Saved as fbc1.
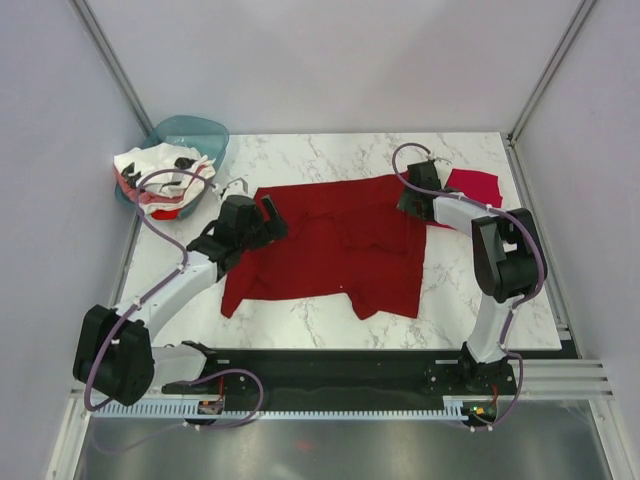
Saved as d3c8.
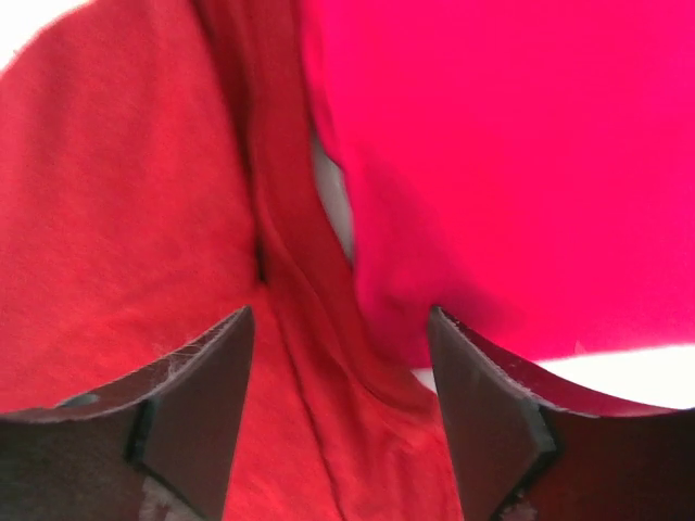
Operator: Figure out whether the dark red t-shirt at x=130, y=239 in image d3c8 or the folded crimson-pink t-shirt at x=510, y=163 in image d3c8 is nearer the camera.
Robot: folded crimson-pink t-shirt
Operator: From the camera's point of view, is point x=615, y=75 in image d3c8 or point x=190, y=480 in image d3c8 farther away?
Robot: point x=615, y=75 in image d3c8
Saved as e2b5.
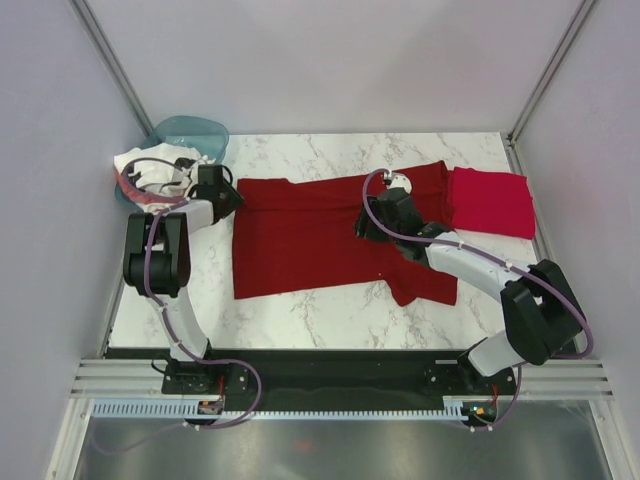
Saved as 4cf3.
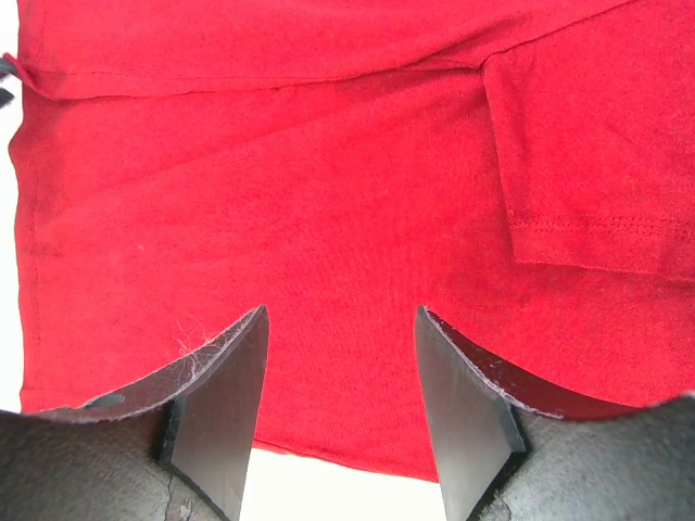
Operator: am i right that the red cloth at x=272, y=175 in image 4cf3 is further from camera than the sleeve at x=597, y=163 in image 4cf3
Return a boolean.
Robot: true
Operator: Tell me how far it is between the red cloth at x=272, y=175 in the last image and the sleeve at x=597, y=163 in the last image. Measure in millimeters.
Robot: 179
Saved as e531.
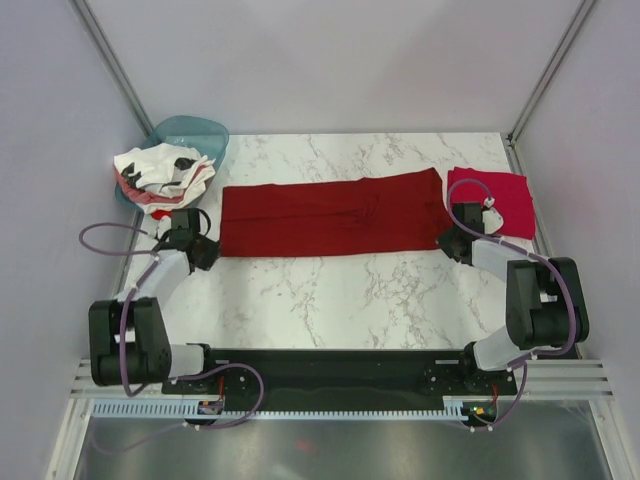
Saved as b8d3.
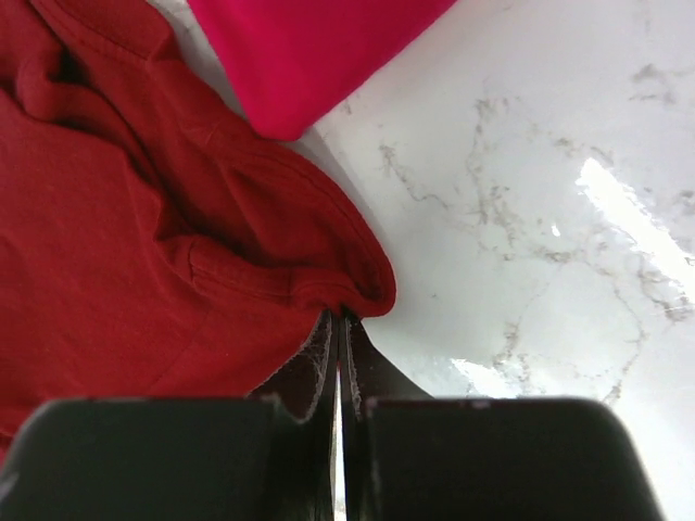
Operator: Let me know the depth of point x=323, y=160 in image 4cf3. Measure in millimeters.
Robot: 254
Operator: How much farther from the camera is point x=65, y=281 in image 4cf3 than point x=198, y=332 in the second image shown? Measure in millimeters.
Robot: 181
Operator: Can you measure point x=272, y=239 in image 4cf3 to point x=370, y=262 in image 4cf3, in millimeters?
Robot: 67
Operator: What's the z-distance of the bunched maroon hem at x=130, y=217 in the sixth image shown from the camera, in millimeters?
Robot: 170
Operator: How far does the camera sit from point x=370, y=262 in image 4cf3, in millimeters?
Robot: 247
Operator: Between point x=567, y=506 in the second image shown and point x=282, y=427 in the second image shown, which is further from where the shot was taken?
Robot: point x=282, y=427 in the second image shown
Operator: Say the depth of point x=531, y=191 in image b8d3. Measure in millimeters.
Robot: 123
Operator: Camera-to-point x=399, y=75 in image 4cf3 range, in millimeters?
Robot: 236
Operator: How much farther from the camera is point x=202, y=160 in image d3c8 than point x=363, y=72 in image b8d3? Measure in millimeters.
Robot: 44
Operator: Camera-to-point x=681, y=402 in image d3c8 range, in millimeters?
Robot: 163
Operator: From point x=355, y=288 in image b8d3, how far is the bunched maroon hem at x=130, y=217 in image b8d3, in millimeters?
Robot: 98
